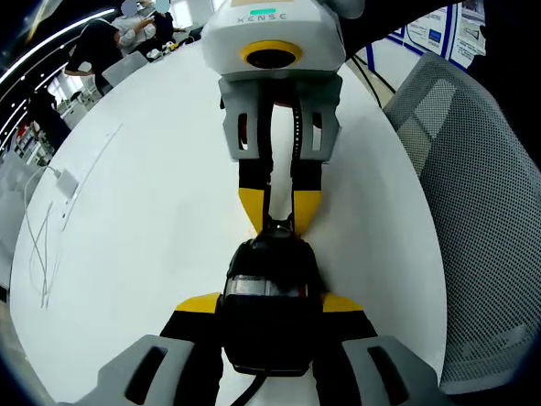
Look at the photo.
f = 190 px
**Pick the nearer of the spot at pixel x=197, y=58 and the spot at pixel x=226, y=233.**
The spot at pixel x=226, y=233.

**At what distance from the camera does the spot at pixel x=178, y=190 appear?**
217 mm.

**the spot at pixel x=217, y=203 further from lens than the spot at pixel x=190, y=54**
Nope.

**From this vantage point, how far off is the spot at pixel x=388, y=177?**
202 mm.

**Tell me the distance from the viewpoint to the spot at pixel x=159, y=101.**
382 mm.

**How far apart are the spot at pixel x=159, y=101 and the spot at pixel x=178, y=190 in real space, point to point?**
337 mm.

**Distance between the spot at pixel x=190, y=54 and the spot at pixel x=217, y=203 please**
945 mm.

